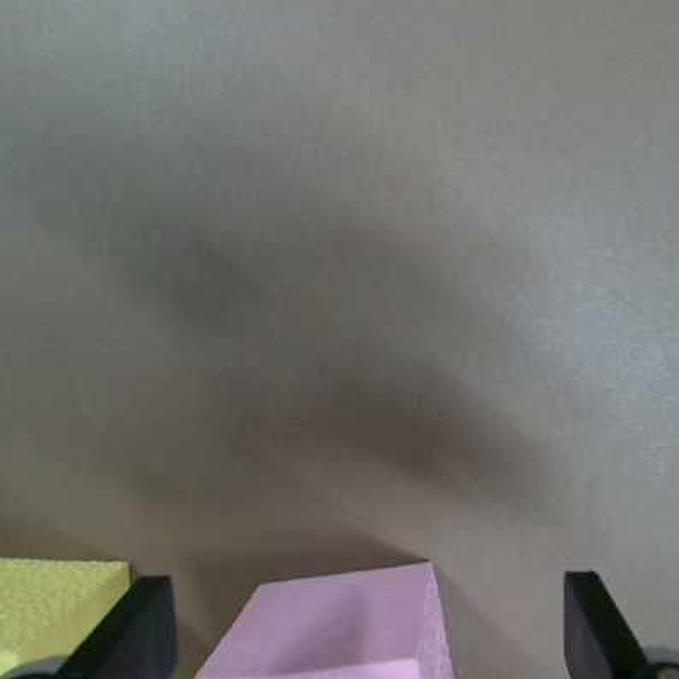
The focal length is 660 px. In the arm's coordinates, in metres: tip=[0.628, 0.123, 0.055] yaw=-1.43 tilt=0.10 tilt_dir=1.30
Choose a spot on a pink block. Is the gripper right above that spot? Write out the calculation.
Pink block: pixel (327, 666)
Where the gripper would land: (396, 506)
Gap right in the picture ≈ -0.013 m
Gap up in the picture ≈ -0.024 m
Picture right, in the arm's axes = (cos(yaw), sin(yaw)) = (cos(-1.43), sin(-1.43)) = (0.140, -0.990)
Picture up, in the arm's axes = (-sin(yaw), cos(yaw)) = (0.990, 0.140)
Move = gap right × picture right + gap up × picture up = -0.013 × (0.140, -0.990) + (-0.024) × (0.990, 0.140) = (-0.026, 0.010) m
New position = tip + move = (0.628, 0.123) + (-0.026, 0.010) = (0.602, 0.133) m
Length of the move = √((-0.026)² + 0.010²) = 0.028 m
Lined up (within 0.02 m)? 0.028 ≥ 0.02, so no
